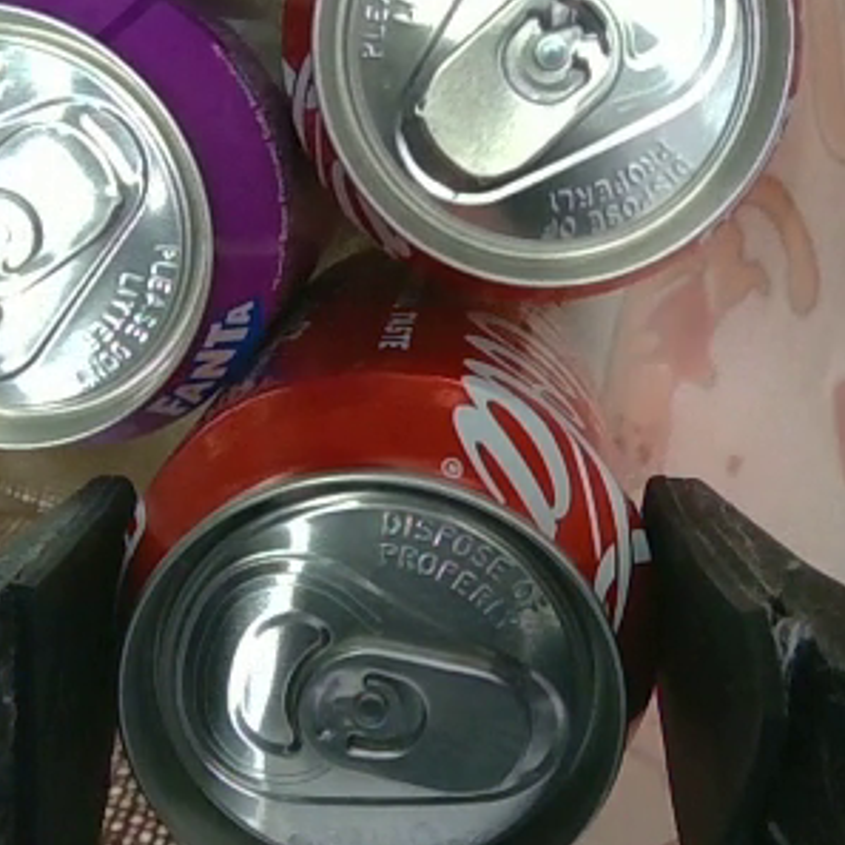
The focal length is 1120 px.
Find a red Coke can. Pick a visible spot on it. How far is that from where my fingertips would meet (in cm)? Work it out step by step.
Where the fingertips would meet: at (394, 496), depth ≈ 14.9 cm
Red Coke can: at (388, 667), depth ≈ 10.9 cm
Forward = object depth - fingertip depth = 10.9 - 14.9 = -4.0 cm
Right of the fingertips ≈ 0.1 cm
Down from the fingertips ≈ 1.2 cm
Distance = √(forward² + right² + down²) = √((-4.0)² + 0.1² + 1.2²) = 4.2 cm
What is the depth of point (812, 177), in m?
0.17
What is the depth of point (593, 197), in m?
0.13
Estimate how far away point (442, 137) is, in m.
0.13
